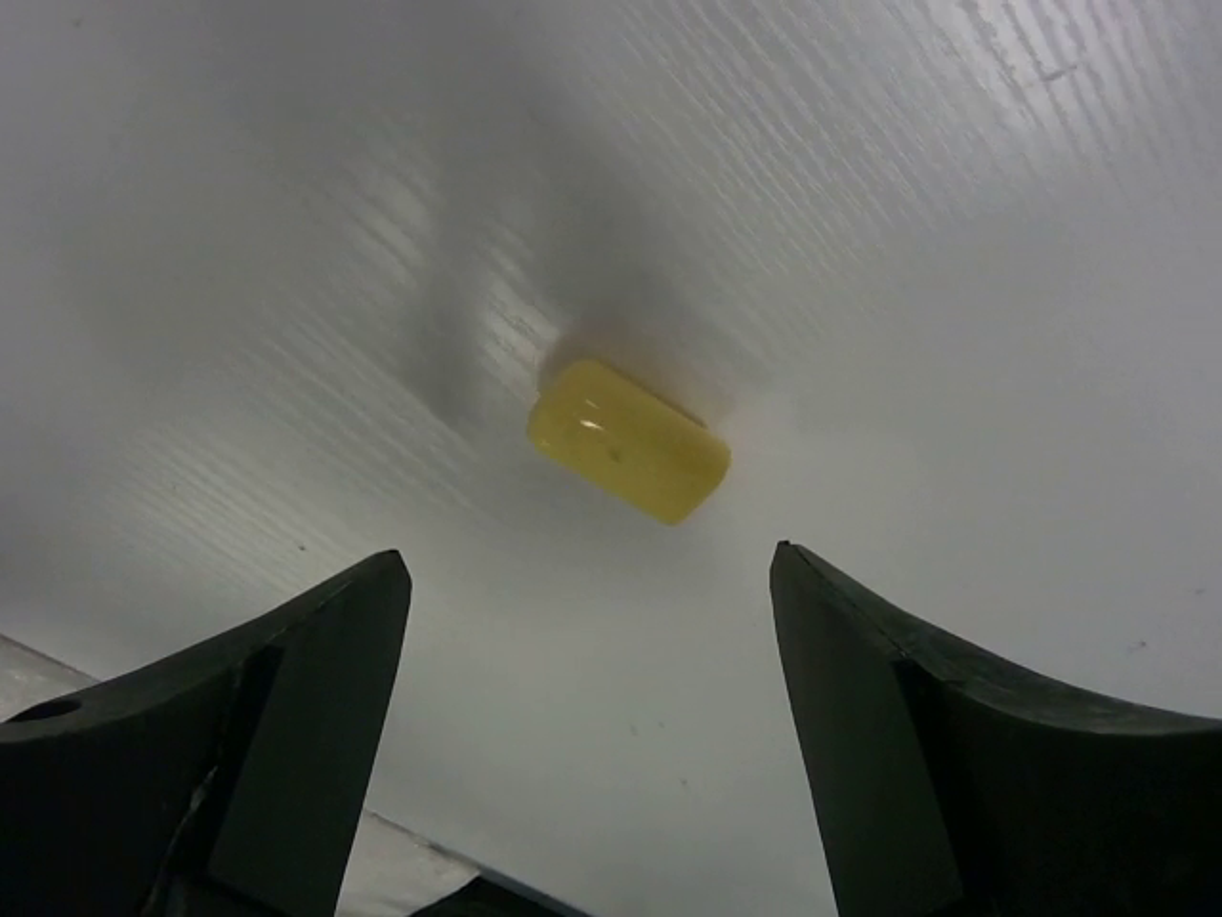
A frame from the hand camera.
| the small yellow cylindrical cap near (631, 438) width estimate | 0.9 inches |
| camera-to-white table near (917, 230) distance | 5.6 inches |
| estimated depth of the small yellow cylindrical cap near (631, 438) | 6.0 inches |
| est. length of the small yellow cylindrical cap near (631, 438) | 1.6 inches |
